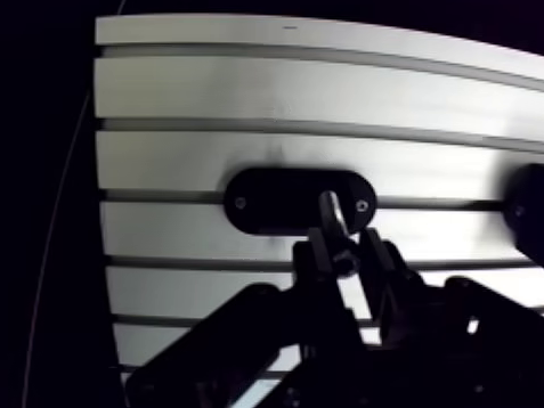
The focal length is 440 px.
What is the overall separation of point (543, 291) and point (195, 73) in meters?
0.35

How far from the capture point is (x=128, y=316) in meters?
0.32

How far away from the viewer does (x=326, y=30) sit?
0.27 metres

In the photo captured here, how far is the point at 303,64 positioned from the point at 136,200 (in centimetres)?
14.8

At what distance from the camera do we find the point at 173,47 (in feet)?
0.90

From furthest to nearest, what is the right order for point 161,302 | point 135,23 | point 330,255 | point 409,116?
point 161,302 > point 409,116 > point 135,23 > point 330,255

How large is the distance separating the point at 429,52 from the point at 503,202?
0.445ft

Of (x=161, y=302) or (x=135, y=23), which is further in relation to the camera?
(x=161, y=302)

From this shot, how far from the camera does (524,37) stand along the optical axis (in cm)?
28.0

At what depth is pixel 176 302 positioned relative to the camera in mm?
319

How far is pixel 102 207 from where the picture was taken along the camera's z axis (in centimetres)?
29.5

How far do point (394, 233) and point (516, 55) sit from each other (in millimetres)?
168

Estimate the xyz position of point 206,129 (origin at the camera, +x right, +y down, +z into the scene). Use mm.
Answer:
(-44, -50, 291)

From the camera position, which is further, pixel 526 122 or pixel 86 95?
pixel 526 122

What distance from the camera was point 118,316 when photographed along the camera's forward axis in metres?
0.32

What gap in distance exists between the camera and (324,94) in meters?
0.28

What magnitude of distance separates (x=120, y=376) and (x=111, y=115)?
21.6cm

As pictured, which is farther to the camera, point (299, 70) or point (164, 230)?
point (164, 230)

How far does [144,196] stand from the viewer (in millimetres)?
300

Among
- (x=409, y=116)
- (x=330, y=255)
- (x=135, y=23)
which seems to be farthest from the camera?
(x=409, y=116)

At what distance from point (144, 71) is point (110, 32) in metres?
0.04

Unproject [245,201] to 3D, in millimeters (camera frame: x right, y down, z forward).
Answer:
(-17, -2, 286)

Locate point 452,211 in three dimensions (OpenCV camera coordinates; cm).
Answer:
(13.7, 0.6, 31.4)
